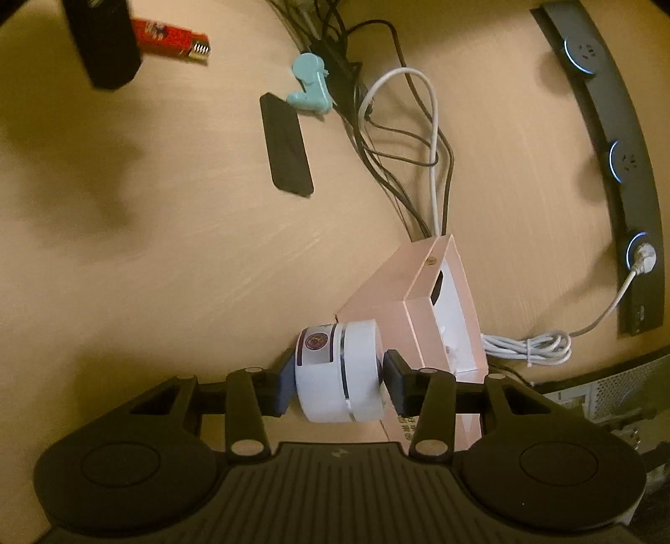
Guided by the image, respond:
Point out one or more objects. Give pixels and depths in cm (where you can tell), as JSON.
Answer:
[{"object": "open pink box", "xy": [398, 310], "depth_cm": 19.6}, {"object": "dark socket bar", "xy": [620, 163]}, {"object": "coiled white cord", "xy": [528, 345]}, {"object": "small white round jar", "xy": [339, 373], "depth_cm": 13.0}]

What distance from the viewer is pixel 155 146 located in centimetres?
12.0

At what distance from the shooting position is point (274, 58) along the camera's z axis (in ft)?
0.77

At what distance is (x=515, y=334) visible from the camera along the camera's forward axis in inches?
16.43

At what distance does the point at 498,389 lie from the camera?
77 mm

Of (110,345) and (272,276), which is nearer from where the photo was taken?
(110,345)

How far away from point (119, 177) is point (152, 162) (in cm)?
2.0

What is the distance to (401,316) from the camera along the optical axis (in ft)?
0.64

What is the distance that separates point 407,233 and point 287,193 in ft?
0.83

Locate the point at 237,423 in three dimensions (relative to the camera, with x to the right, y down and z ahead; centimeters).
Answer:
(-2.4, 3.3, 6.6)

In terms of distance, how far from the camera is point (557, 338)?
349mm

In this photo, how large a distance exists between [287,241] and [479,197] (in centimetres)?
29.4

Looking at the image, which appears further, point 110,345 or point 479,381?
point 479,381

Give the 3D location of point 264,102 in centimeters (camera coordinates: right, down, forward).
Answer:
(-5.5, -13.4, 20.0)

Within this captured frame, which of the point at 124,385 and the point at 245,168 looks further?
the point at 245,168

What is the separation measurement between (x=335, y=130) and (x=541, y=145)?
10.38 inches

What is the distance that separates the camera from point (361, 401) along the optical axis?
0.13 metres

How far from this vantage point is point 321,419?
0.14 meters
